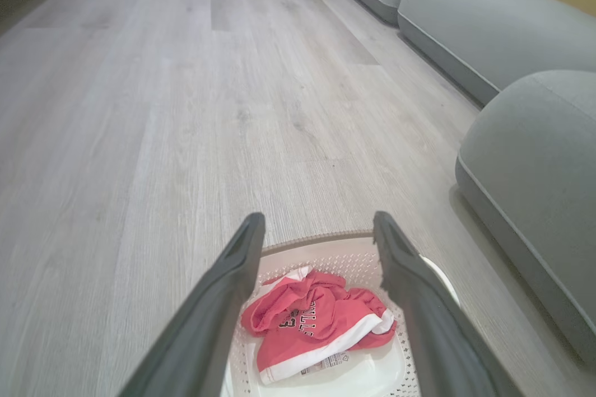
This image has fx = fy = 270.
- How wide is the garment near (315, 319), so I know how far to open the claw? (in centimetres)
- Maybe 13.4 cm.
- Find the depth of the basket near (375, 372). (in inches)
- Approximately 17.0 in.
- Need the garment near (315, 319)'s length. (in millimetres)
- Probably 211 mm.
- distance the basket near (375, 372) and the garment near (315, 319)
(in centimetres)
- 13.6 cm
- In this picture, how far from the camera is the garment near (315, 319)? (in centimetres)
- 41.9 cm from the camera.
